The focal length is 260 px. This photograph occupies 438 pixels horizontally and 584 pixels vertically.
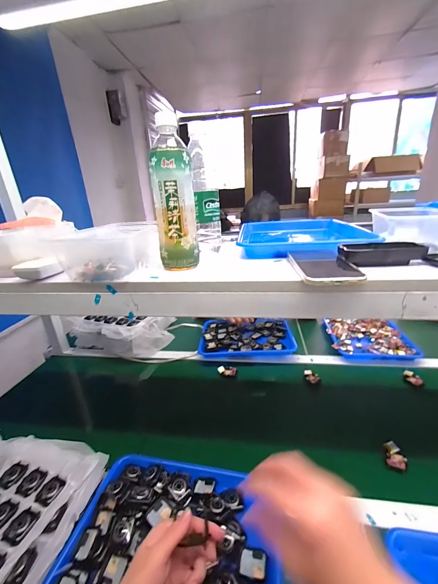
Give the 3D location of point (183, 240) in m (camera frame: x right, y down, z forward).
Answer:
(-0.054, -0.079, 0.402)

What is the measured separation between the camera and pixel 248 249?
47.1cm

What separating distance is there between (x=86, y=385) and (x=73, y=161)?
137.4cm

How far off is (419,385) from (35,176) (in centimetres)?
165.1

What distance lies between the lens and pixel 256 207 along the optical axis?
1.02 m

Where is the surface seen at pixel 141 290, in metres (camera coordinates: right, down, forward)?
(-0.114, -0.002, 0.388)

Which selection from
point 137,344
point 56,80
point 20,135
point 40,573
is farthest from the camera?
point 56,80

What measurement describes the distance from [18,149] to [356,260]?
131.8 centimetres

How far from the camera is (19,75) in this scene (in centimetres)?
110.4

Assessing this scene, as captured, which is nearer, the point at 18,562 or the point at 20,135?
the point at 18,562

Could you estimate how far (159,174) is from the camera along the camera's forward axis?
36.8 centimetres

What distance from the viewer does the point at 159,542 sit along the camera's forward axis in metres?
0.31

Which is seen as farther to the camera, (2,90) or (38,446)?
(2,90)

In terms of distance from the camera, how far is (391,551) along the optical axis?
38.8cm

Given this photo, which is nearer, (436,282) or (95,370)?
(436,282)

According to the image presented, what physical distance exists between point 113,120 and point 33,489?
2.51 m

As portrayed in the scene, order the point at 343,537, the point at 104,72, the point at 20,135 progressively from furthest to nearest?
the point at 104,72 > the point at 20,135 > the point at 343,537

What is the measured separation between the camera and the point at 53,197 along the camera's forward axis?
1.36 meters

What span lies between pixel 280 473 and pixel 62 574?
0.39 meters

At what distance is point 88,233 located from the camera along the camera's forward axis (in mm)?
435

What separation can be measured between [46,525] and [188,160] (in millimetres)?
615

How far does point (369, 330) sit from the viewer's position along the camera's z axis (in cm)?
94.0

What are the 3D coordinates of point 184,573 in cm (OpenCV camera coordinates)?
(-4.3, 34.7, 32.2)
